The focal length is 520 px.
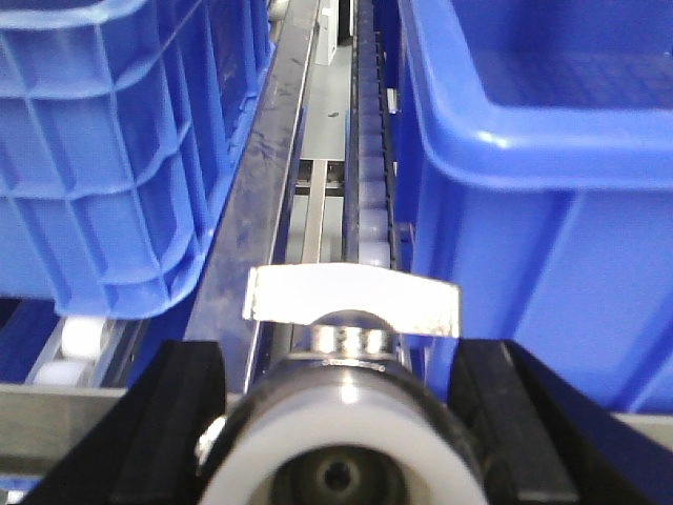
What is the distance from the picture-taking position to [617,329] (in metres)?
0.223

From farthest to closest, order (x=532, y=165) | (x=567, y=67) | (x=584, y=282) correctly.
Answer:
1. (x=567, y=67)
2. (x=584, y=282)
3. (x=532, y=165)

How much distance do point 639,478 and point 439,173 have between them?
0.410 ft

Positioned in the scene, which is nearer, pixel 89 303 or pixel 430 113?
pixel 430 113

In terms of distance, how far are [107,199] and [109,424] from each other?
7.21 inches

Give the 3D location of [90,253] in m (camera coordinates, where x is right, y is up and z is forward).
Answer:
(-0.125, -0.009, 0.262)

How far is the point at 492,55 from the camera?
0.575 meters

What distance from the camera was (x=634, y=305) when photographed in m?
0.213

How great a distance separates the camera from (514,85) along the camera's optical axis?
52.8 cm

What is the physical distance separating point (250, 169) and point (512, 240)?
9.05 inches

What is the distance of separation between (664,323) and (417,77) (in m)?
0.150

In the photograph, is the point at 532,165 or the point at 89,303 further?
the point at 89,303

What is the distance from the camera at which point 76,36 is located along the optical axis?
0.196 m

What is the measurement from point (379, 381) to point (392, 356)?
0.014 metres

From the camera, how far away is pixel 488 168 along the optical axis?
162 millimetres

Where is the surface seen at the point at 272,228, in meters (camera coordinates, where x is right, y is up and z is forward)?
(-0.042, 0.004, 0.334)

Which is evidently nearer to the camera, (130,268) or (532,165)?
(532,165)

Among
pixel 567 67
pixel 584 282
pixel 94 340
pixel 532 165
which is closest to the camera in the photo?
pixel 532 165

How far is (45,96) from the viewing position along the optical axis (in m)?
0.202

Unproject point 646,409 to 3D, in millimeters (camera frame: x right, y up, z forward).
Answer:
(150, -85, 250)

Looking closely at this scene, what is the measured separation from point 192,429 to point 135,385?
0.016 m

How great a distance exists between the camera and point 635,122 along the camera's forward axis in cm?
16.3

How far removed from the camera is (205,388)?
9.3 centimetres
